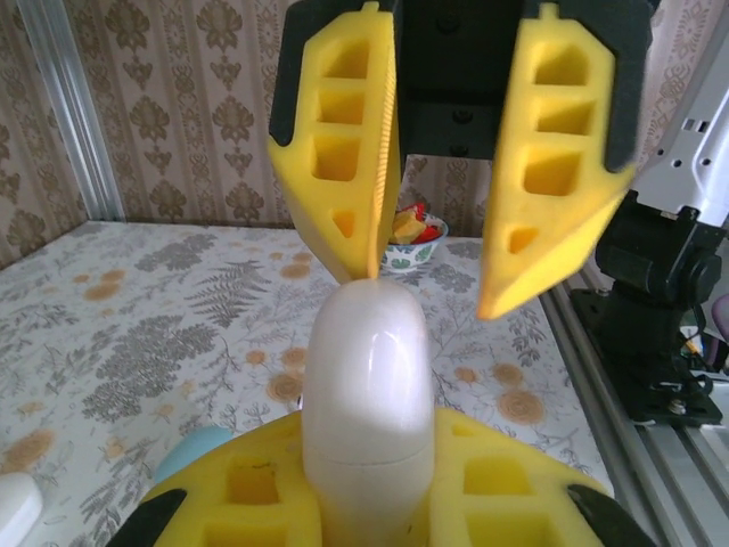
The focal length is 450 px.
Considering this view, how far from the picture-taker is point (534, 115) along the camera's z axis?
0.09 metres

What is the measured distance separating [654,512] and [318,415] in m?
0.34

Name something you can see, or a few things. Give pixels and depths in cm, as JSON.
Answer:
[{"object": "smooth white pebble-shaped charging case", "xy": [366, 388], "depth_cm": 6.0}, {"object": "light-blue case", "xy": [187, 450], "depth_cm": 30.7}]

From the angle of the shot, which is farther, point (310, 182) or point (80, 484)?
point (80, 484)

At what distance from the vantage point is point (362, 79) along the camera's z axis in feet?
0.35

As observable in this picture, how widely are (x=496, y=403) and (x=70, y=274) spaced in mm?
559

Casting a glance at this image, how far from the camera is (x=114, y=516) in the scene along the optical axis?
0.29 m

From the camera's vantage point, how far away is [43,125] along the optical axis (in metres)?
0.67

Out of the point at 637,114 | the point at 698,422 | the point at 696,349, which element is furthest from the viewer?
the point at 696,349

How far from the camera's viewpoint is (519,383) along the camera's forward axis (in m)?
0.40

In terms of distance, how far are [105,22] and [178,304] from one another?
0.46 meters

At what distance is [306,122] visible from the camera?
9.9cm

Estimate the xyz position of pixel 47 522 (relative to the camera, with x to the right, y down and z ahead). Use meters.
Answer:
(-0.211, 0.163, 0.289)

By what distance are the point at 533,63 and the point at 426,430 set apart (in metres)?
0.08

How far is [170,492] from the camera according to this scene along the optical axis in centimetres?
6.1

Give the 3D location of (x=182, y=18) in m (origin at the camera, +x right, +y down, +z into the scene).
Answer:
(-0.267, -0.367, 0.631)

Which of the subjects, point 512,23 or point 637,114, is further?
point 512,23

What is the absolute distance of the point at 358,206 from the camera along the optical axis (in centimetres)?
9.3
